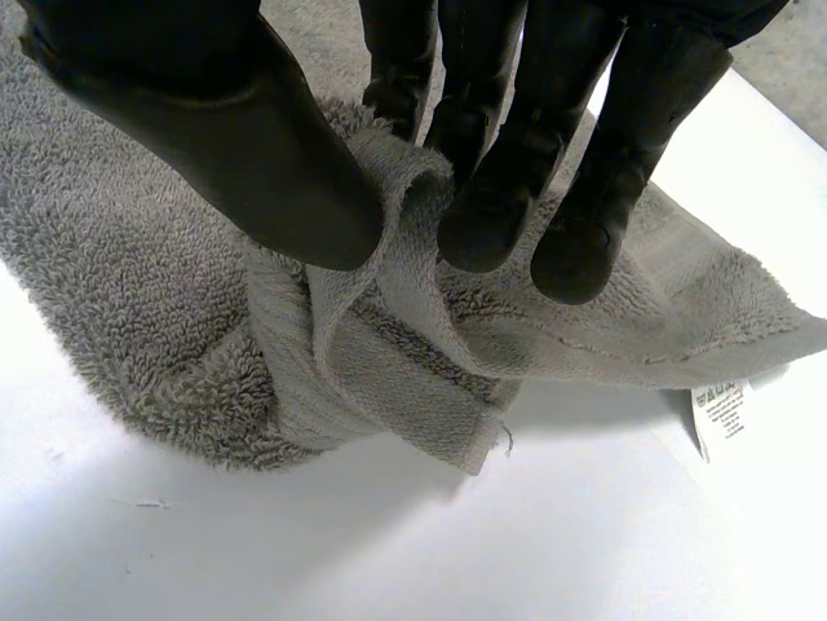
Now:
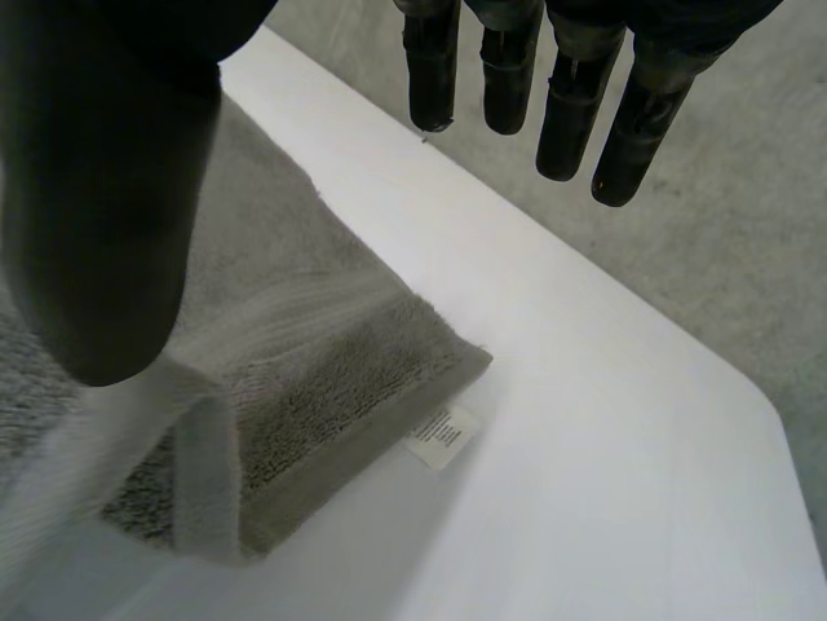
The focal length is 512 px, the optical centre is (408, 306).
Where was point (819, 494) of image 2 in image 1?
out of view
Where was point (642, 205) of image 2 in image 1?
out of view
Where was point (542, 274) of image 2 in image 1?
[821, 184]
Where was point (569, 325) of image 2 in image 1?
out of view
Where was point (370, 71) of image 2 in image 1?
out of view
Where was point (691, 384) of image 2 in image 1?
out of view
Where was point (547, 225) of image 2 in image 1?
[825, 143]
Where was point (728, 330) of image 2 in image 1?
out of view
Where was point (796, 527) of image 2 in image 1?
out of view
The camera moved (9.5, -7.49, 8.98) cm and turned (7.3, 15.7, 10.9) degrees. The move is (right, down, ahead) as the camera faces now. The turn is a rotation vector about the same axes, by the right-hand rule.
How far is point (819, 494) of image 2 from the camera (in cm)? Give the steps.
In image 1: out of view, so can't triangulate
Depth ≈ 55.7 cm
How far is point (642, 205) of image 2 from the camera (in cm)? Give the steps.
In image 1: out of view, so can't triangulate
Depth ≈ 53.2 cm
